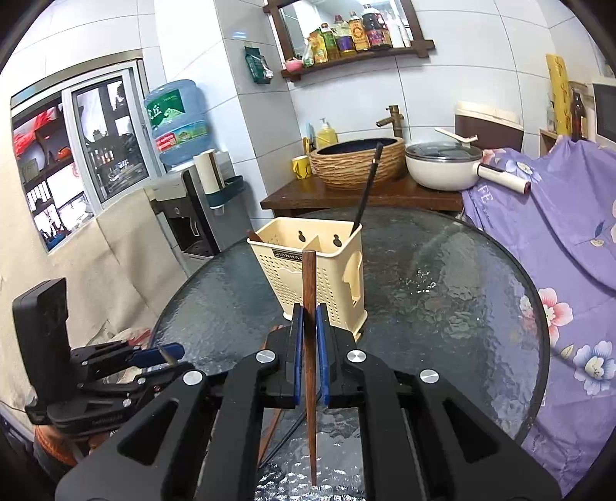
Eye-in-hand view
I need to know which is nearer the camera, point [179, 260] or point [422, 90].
point [422, 90]
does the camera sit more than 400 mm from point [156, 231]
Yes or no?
yes
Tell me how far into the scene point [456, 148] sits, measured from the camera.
630 mm
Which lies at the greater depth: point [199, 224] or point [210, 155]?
point [199, 224]
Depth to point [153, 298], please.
1032 mm
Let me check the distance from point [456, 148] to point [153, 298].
1495 mm
